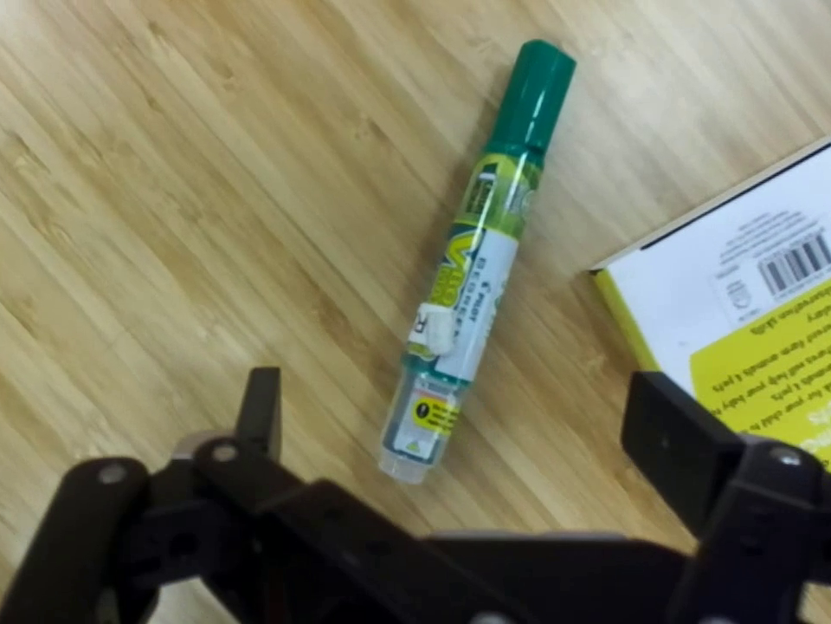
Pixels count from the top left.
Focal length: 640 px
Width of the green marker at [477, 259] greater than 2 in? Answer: nope
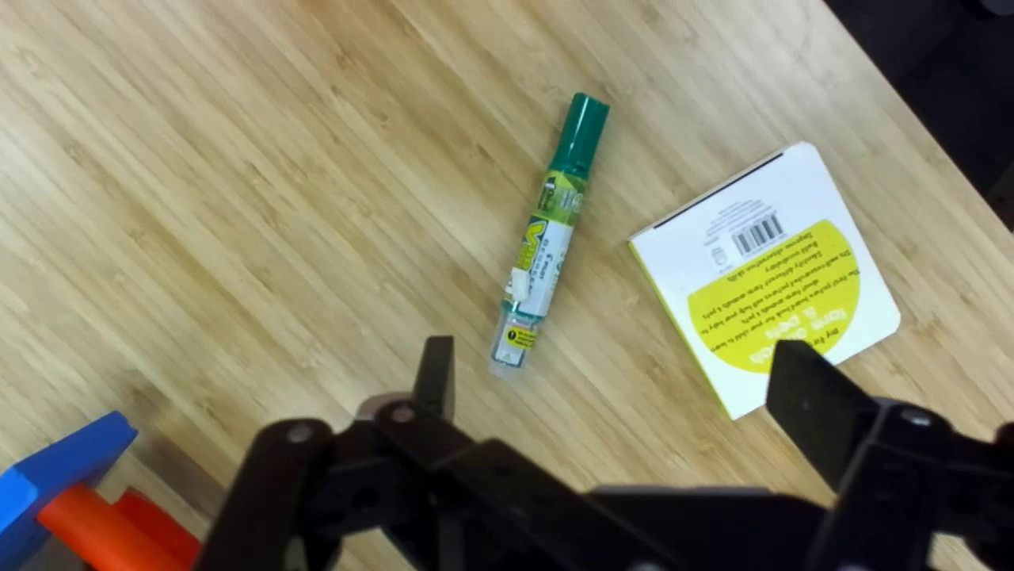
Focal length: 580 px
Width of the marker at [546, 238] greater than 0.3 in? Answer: yep
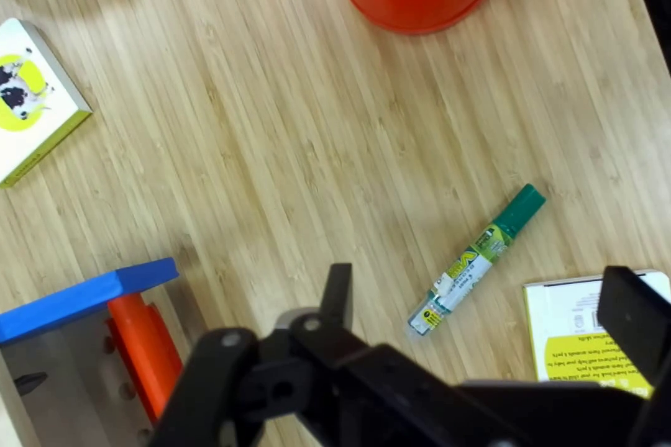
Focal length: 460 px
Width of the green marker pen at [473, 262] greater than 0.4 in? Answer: yep
